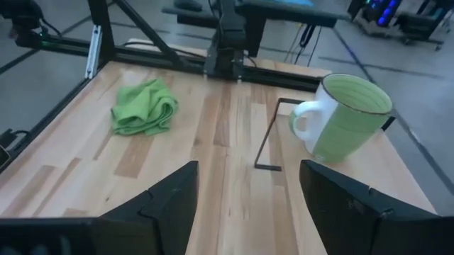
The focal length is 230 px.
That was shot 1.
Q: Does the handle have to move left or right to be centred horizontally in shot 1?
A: Left
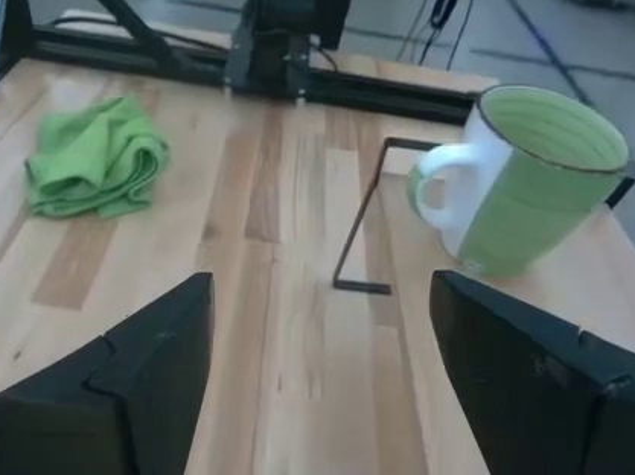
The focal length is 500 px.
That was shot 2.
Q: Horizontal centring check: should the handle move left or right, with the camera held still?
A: Left
